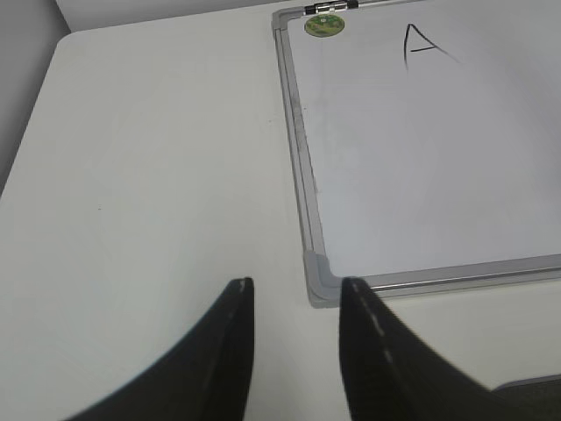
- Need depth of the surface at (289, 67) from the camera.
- 55.4 centimeters
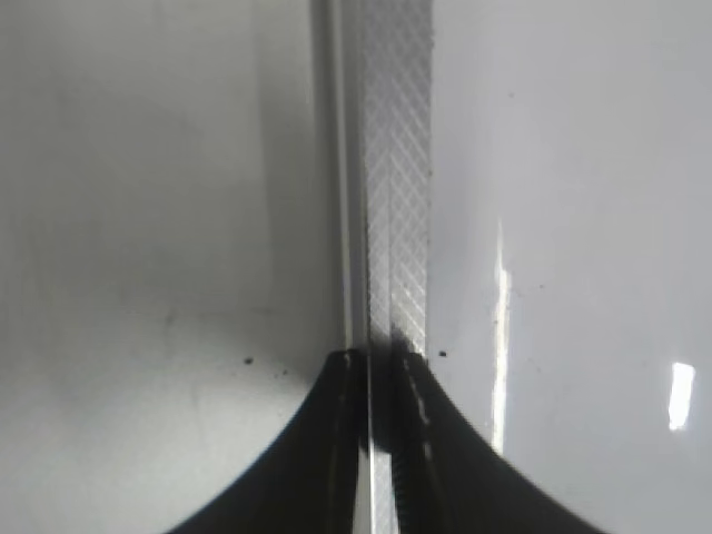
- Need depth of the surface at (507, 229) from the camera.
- 12.6 centimeters
